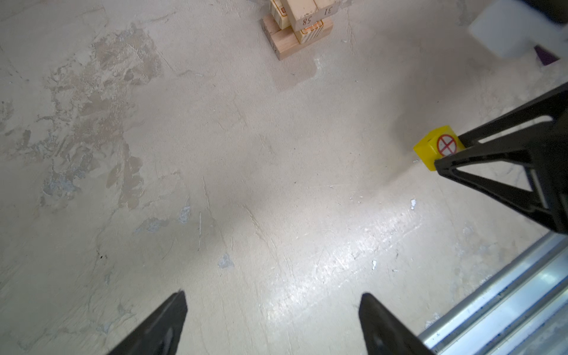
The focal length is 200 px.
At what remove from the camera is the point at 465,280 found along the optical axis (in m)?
0.224

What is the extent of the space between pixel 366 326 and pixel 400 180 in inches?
7.55

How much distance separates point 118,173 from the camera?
0.239 m

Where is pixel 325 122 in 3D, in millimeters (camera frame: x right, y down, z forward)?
(64, -56, 245)

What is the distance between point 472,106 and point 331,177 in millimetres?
196

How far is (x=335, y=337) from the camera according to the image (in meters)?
0.218

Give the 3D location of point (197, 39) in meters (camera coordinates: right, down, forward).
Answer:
(-0.097, -0.159, 0.258)

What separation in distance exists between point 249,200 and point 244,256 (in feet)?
0.197

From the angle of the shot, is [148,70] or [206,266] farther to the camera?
[148,70]

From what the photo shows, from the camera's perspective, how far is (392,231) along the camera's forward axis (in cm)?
23.0

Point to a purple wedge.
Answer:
[545,57]

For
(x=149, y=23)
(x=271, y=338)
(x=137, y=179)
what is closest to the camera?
(x=271, y=338)

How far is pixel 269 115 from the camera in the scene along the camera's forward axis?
0.807 feet

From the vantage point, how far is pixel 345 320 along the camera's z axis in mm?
220

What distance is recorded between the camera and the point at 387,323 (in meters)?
0.077

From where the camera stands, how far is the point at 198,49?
256mm

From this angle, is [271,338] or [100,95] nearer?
[271,338]

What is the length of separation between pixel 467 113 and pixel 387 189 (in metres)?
0.136
